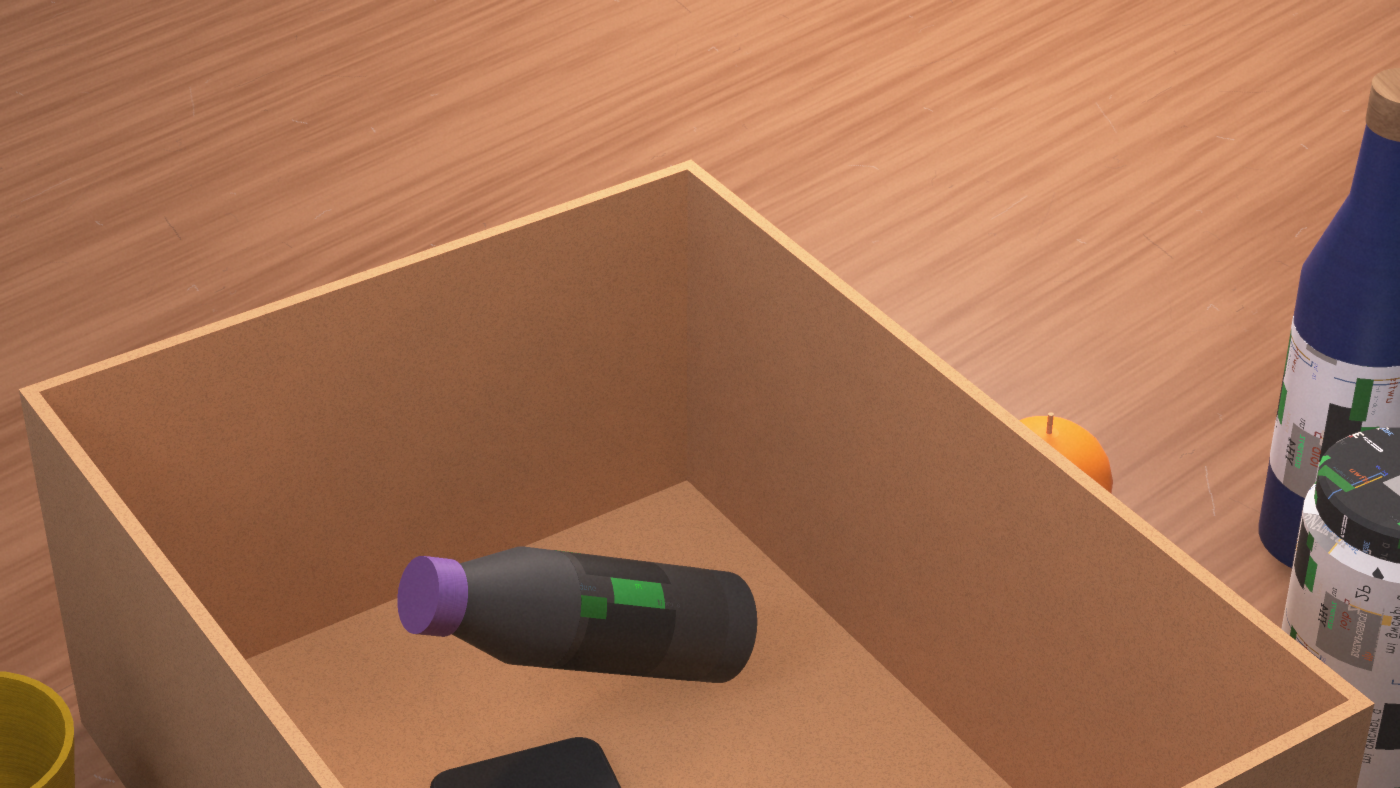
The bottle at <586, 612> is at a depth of 102.0 cm.
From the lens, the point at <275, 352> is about 102.8 cm away.
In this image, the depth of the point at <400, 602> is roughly 101.0 cm.
